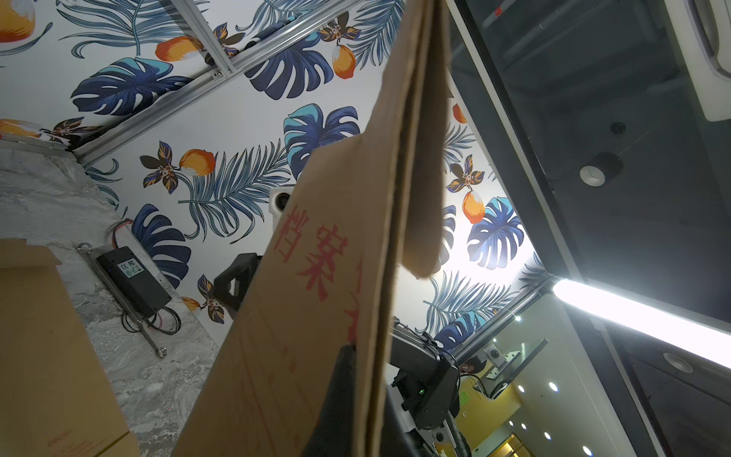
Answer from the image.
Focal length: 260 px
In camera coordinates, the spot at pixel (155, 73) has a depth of 0.580 meters.
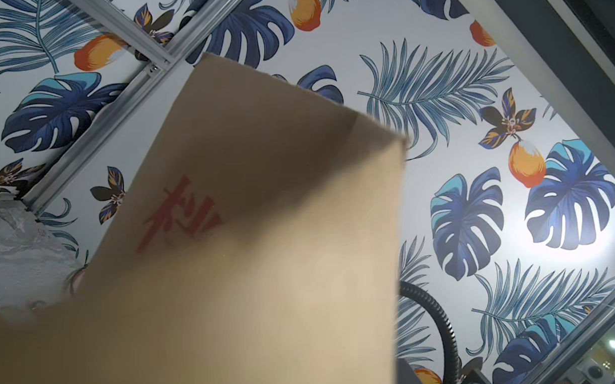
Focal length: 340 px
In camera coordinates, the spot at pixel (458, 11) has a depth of 0.727 meters.
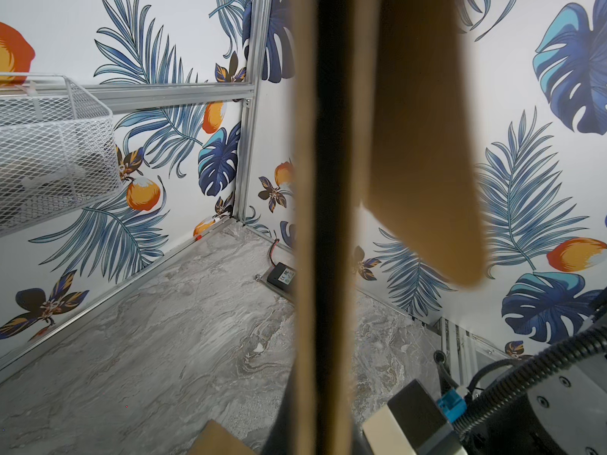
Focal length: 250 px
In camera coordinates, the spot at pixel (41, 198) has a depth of 0.296 meters.
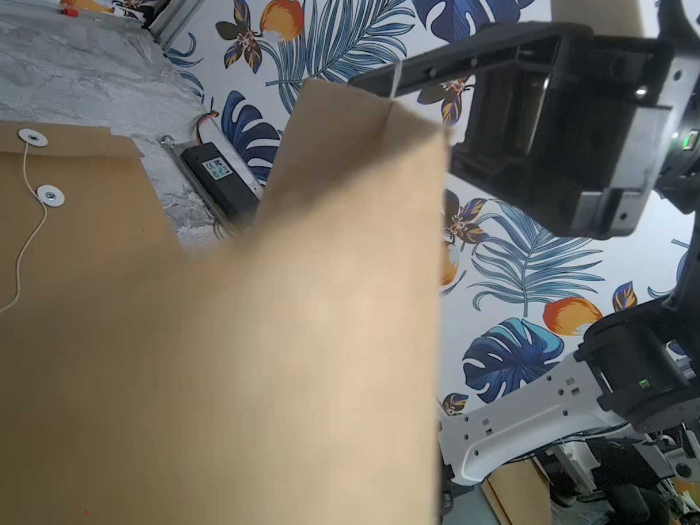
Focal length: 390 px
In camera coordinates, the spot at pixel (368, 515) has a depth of 0.069 meters.
